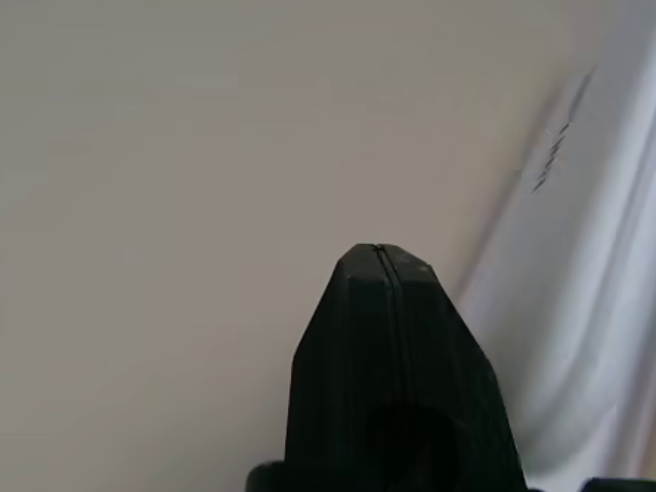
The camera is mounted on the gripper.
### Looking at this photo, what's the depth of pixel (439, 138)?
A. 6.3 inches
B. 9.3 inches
B

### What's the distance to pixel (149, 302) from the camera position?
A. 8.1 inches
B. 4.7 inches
A

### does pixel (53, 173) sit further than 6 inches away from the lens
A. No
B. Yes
B

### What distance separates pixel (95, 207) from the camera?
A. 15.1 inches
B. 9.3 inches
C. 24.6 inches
B

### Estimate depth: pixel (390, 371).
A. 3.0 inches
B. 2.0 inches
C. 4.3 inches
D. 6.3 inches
A

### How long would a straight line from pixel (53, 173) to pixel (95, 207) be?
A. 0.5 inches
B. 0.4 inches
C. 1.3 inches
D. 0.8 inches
C

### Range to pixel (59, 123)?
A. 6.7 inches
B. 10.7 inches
B

